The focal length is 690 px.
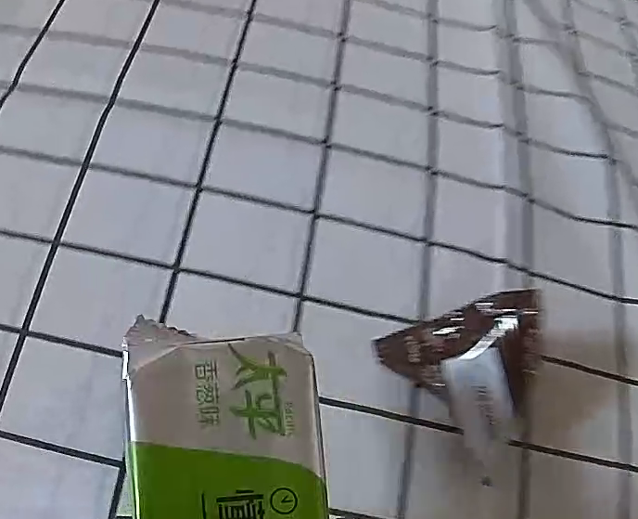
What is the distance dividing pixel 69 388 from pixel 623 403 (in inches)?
8.46

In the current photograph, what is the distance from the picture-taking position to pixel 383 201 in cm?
28.6

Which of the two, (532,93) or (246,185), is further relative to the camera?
(532,93)

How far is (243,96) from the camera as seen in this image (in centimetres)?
30.2

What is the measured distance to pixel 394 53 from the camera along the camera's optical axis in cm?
33.8

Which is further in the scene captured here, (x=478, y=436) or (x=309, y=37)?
(x=309, y=37)

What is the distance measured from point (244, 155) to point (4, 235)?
101 mm

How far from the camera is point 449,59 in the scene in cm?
34.5

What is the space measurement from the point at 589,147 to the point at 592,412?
141 mm

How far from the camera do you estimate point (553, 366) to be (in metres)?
0.264

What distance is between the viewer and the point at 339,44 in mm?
333

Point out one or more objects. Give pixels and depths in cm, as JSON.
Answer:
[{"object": "green-and-silver foil snack bar", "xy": [236, 492], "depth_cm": 13.4}]

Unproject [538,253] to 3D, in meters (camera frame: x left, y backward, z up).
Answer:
(-0.095, -0.291, 0.004)

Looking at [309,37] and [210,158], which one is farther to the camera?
[309,37]

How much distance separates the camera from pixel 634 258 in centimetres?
30.0

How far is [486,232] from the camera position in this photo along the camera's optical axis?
29.0cm

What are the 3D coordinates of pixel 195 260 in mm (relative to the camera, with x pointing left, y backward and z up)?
(45, -254, 0)

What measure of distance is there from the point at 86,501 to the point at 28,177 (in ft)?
0.429
